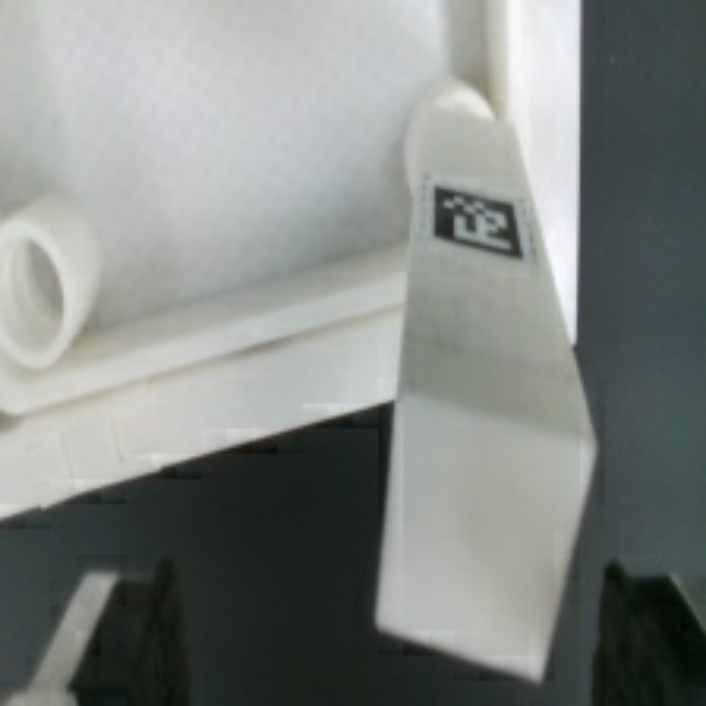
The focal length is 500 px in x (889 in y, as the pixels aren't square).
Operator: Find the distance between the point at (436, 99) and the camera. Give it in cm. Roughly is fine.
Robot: 19
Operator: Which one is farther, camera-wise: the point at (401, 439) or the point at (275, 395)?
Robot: point at (275, 395)
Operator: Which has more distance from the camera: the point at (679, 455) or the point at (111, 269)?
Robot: point at (679, 455)
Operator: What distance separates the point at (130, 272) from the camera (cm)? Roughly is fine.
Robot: 21
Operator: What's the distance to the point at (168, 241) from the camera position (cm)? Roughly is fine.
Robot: 21
